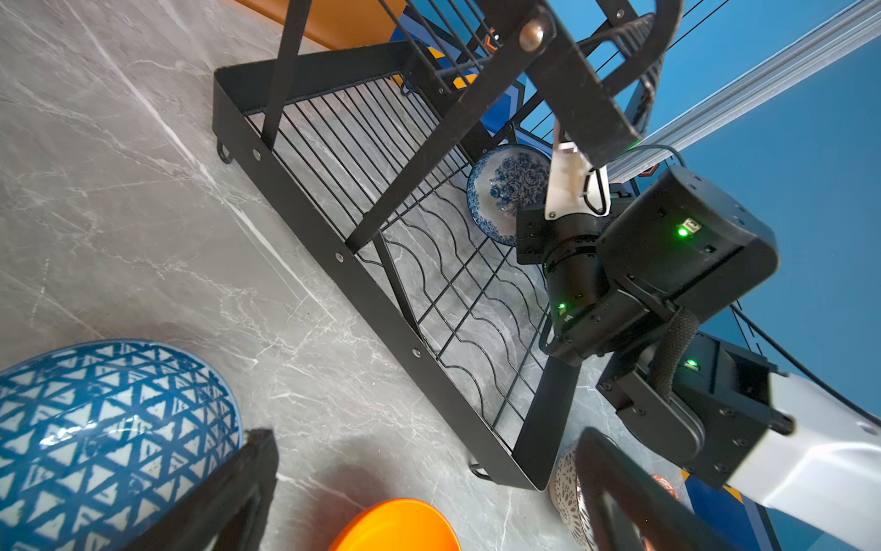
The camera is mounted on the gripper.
Are my jaws positioned on the left of the white-blue floral bowl near (x=509, y=175)? (yes/no)
yes
Which object has the larger distance to the gripper's fingertips, the plain orange bowl near (x=402, y=525) or the dish rack near (x=356, y=134)?
the dish rack
From the camera's point of view, does the white-blue floral bowl near (x=509, y=175) need to move closer or farther to get to the plain orange bowl near (x=402, y=525)?
closer
In the image, which vertical direction moves the gripper away from the white-blue floral bowl near (x=509, y=175)?
down
